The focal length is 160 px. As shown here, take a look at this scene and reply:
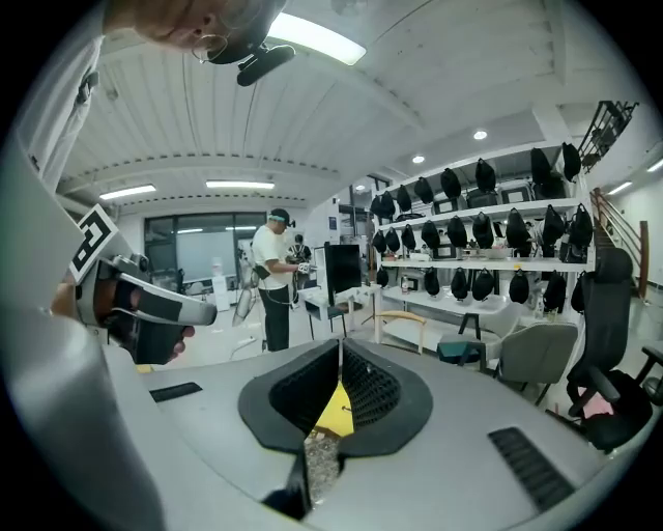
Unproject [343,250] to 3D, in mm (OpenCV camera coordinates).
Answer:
(54, -140, 1525)

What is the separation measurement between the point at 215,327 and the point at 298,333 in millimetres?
1683

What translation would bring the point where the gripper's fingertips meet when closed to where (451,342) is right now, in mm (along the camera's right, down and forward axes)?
(753, 462, 732)

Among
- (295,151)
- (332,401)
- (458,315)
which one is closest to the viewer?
(332,401)

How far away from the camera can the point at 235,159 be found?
2.007m

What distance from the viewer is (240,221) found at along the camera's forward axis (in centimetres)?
402.4

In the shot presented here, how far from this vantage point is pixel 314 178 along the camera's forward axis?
327.7 cm

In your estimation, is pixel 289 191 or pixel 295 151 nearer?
pixel 295 151

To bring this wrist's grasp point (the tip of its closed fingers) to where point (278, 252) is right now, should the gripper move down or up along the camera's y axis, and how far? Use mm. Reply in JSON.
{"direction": "up", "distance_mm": 167}

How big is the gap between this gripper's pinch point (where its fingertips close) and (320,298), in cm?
137.0

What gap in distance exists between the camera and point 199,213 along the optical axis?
335.1 cm

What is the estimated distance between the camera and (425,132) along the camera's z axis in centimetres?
156.4

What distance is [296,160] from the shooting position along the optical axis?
2.453 metres

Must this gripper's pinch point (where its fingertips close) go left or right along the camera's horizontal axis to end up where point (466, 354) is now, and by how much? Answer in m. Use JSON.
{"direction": "right", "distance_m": 0.744}

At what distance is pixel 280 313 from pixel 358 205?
581.1cm

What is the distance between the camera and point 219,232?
371.7 centimetres

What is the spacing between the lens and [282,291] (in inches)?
56.03

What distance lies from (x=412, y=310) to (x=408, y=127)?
8.656ft

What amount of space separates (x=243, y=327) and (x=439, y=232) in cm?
319.6

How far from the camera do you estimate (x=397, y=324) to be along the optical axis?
193.2 centimetres

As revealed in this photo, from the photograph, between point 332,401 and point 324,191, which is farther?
point 324,191

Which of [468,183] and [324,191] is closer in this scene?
[468,183]

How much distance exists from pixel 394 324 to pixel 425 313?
478 mm

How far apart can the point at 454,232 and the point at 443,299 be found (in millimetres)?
664

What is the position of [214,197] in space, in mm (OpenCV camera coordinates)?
(-3299, -1803, 3373)

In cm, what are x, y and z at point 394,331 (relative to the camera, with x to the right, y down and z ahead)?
(68.5, 81.3, 176.7)

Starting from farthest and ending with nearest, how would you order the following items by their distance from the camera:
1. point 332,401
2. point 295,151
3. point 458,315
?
point 295,151, point 458,315, point 332,401
